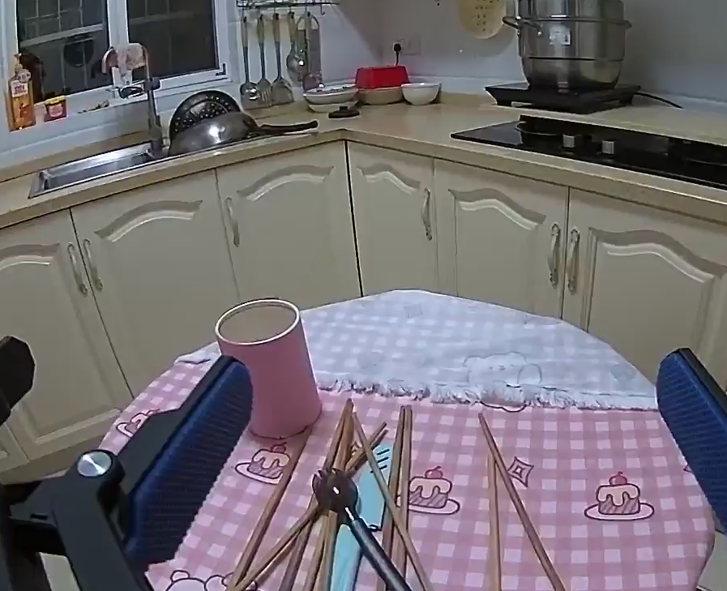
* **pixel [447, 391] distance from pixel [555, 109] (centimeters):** 82
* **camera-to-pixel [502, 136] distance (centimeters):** 115
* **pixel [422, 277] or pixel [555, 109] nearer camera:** pixel [555, 109]
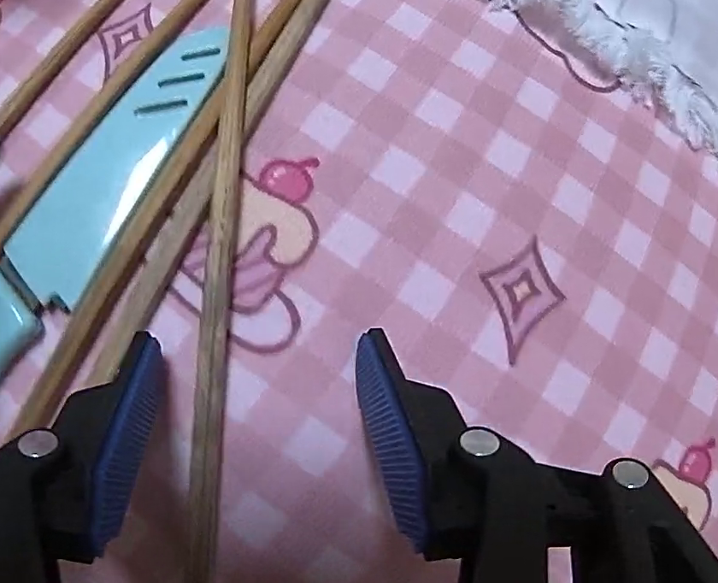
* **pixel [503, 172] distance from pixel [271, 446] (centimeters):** 10
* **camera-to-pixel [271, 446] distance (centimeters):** 13
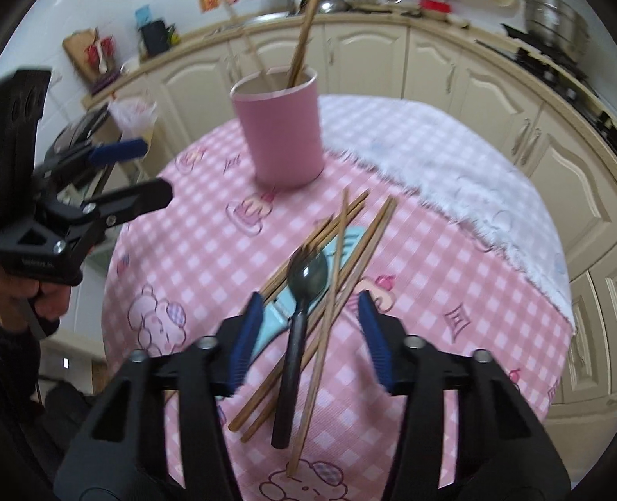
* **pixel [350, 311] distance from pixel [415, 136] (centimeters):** 25
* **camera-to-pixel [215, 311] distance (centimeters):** 19
